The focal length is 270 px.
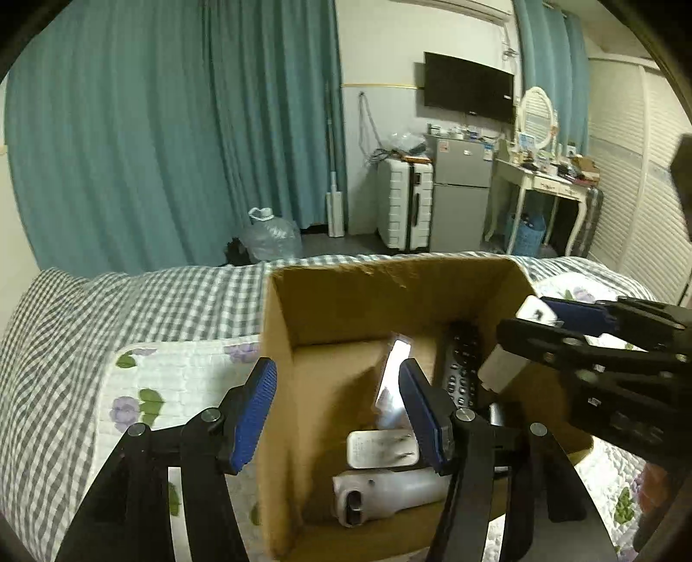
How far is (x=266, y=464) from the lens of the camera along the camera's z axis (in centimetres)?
10.6

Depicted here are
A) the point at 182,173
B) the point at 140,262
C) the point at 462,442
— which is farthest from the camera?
the point at 182,173

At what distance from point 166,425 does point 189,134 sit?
1.661 meters

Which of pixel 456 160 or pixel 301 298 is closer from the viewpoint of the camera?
pixel 301 298

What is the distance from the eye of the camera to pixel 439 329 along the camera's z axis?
0.265 metres

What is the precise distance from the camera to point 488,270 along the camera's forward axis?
8.11 inches

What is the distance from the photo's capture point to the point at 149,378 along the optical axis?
22.2 centimetres

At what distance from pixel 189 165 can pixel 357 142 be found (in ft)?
3.732

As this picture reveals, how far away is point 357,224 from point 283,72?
1.329 meters

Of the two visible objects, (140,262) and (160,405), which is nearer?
(160,405)

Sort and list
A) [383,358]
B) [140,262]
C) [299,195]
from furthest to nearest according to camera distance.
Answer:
[299,195] > [140,262] > [383,358]

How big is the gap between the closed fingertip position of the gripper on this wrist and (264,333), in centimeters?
4.5

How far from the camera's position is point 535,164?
49.01 inches

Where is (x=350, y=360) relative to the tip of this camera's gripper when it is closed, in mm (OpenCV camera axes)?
(15, 27, 117)

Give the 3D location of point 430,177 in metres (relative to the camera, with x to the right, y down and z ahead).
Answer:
(0.563, -0.695, 1.388)

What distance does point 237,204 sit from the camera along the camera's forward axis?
1.904 meters

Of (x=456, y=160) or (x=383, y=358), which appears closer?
(x=383, y=358)

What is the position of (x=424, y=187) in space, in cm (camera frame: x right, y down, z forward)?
(53.3, -64.1, 142.6)

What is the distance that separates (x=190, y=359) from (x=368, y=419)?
7.47 inches

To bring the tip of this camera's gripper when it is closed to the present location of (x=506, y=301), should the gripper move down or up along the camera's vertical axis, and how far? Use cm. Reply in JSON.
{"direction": "up", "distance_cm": 2.9}

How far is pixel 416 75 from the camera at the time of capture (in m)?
1.302

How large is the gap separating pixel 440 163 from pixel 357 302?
1509mm

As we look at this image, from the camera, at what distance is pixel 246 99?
1454mm

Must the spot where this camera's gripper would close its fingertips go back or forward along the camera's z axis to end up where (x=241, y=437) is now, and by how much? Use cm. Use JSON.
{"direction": "back", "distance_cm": 6.2}

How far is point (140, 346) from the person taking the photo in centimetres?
24.9

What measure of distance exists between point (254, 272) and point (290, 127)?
169.7 centimetres

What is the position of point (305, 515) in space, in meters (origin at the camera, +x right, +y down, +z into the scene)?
(-0.023, 0.171, 0.154)
